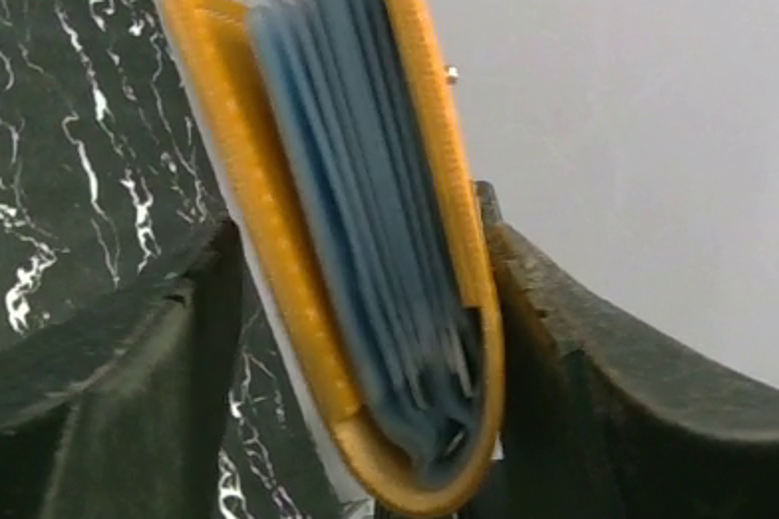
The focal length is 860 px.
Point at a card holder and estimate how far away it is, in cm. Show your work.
Position in the image: (307, 44)
Edges: (248, 236), (463, 157)
Size in pixels = √((463 - 248)² + (236 - 157)²) = 229 px
Physical size ≈ 2.7 cm
Distance = focal length × physical size / size in pixels = 860 × 2.7 / 229 = 10.1 cm
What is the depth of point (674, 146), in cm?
62.6
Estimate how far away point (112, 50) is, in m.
0.735
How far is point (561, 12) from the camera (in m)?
0.660
